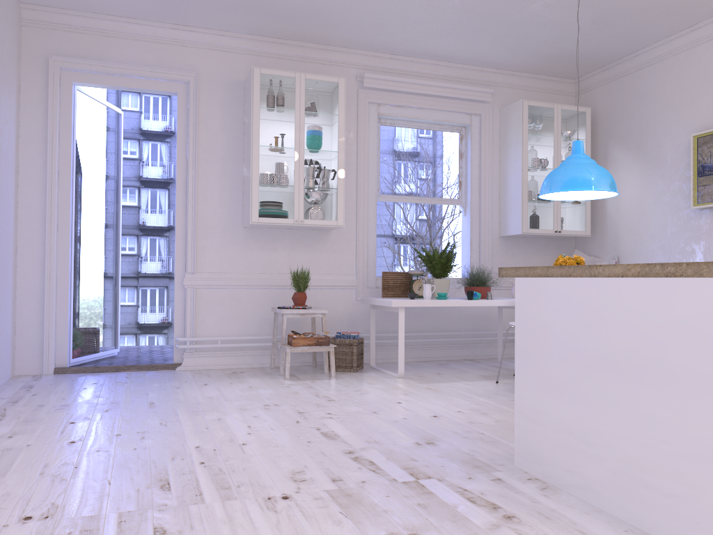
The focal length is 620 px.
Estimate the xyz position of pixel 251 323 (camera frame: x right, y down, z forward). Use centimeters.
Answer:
(-93, 50, 549)

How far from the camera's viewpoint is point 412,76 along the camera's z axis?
19.8 feet

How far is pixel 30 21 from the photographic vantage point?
4927 millimetres

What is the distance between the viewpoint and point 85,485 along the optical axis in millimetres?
2315

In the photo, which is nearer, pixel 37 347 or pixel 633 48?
pixel 37 347

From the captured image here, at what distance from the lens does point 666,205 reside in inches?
216

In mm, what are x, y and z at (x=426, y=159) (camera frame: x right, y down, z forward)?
(707, -1094, 6240)

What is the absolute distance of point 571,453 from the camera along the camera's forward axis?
2.27 meters

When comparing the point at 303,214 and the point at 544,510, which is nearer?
the point at 544,510

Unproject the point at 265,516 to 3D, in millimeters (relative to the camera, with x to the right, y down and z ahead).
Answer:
(-299, 820, 2034)

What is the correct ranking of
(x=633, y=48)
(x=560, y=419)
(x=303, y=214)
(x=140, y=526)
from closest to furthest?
(x=140, y=526) → (x=560, y=419) → (x=303, y=214) → (x=633, y=48)

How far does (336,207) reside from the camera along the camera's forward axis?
17.6ft

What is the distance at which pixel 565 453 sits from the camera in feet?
7.57

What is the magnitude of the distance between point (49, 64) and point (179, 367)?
2.66 m

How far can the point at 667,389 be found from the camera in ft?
6.11

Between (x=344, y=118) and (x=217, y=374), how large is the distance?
2422 millimetres

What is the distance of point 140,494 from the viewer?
7.32 ft

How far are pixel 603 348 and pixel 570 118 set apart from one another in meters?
4.61

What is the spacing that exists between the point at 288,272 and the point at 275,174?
929 mm

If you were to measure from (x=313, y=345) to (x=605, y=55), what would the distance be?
3906 mm

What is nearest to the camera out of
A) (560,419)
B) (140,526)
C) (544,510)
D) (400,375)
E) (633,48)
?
(140,526)

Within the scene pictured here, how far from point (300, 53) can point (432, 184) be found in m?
1.81

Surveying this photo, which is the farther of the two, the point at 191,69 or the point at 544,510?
the point at 191,69
